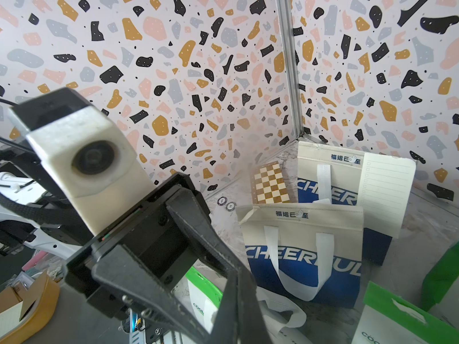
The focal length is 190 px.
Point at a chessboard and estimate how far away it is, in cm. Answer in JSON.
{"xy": [268, 188], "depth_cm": 67.5}
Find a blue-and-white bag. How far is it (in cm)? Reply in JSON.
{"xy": [312, 234], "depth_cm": 31.2}
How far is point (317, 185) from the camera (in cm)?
42.7
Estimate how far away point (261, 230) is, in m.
0.345
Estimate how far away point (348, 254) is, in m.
0.297
